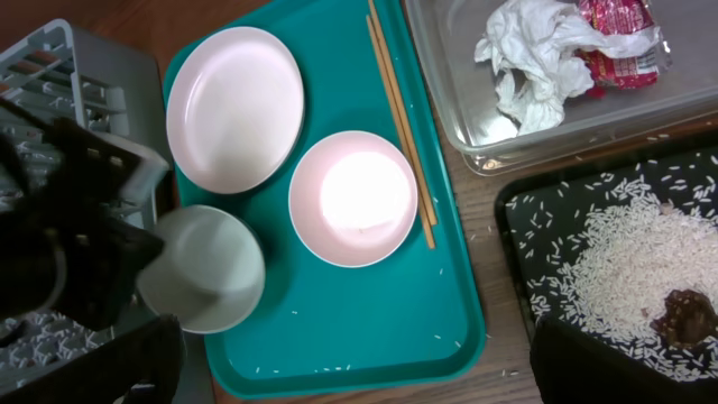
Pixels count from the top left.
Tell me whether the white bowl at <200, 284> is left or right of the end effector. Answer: left
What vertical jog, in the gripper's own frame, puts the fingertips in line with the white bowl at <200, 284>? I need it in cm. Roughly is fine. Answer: 18 cm down
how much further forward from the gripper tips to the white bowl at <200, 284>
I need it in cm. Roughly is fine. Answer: 25 cm
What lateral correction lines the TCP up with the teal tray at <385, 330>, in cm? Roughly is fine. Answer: 3 cm to the right
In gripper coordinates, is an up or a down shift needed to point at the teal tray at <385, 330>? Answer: down
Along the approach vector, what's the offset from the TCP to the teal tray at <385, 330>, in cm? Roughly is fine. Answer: 20 cm
